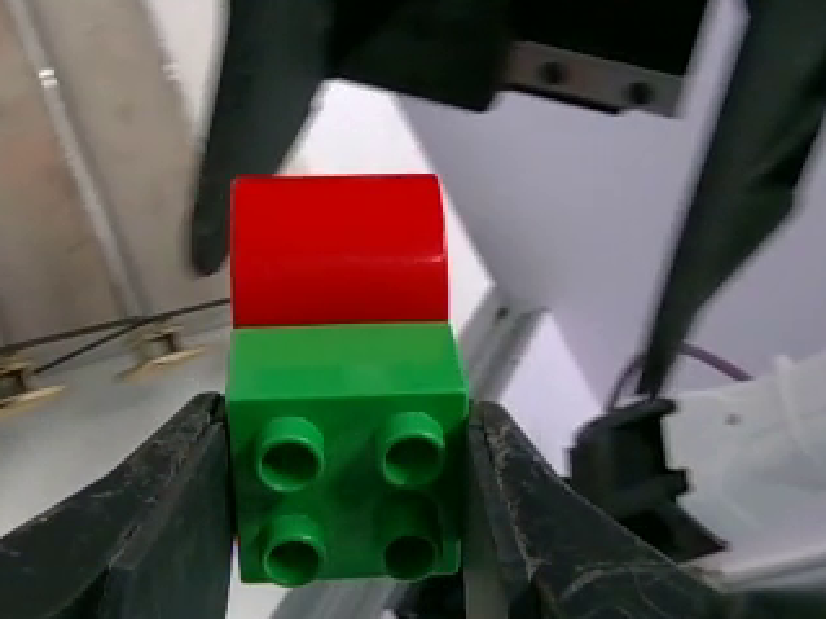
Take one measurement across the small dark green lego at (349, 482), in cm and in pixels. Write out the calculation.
True size ≈ 3.5 cm
Edges: (343, 324), (353, 575)
Size in pixels = √((353 − 343)² + (575 − 324)²) = 251 px
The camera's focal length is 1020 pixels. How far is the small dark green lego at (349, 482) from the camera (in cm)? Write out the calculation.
Distance from the camera = focal length × true size ÷ size in pixels = 1020 × 3.5 ÷ 251 = 14.2 cm
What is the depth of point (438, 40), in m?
0.227
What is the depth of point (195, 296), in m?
0.438
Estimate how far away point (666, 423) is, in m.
0.532
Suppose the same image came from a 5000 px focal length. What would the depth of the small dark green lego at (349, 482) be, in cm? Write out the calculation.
Distance from the camera = focal length × true size ÷ size in pixels = 5000 × 3.5 ÷ 251 = 69.7 cm
